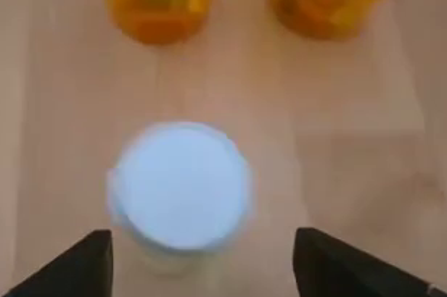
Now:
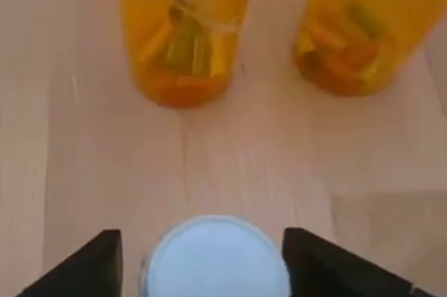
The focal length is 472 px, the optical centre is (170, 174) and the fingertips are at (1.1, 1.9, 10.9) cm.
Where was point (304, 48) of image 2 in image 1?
out of view
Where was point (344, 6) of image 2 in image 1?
out of view
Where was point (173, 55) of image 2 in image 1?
out of view
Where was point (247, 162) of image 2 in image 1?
[221, 103]
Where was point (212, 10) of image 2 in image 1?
out of view
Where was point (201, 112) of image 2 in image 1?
[178, 49]
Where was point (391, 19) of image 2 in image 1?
out of view
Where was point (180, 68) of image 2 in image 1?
[158, 4]
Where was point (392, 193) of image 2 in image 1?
[355, 134]
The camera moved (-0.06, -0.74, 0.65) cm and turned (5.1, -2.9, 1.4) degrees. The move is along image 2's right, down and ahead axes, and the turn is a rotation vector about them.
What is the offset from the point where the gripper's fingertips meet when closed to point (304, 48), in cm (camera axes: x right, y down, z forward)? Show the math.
Match in image 1: out of view, so can't triangulate
Depth by eye ≈ 16.5 cm
Right of the camera = (x - centre x) · depth / focal length = (304 - 170) · 16.5 / 472 = 4.7 cm
Down from the camera = (y - centre y) · depth / focal length = (48 - 174) · 16.5 / 472 = -4.4 cm
Offset = (right, down, depth) - fingertips = (4.7, -4.4, 16.5) - (1.1, 1.9, 10.9) = (3.6, -6.3, 5.6) cm
Between the fingers? no
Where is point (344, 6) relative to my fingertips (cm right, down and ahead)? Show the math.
Match in image 1: out of view, so can't triangulate
Depth by eye ≈ 13.6 cm
Right of the camera = (x - centre x) · depth / focal length = (344 - 170) · 13.6 / 472 = 5.0 cm
Down from the camera = (y - centre y) · depth / focal length = (6 - 174) · 13.6 / 472 = -4.8 cm
Offset = (right, down, depth) - fingertips = (5.0, -4.8, 13.6) - (1.1, 1.9, 10.9) = (3.9, -6.7, 2.7) cm
Between the fingers? no
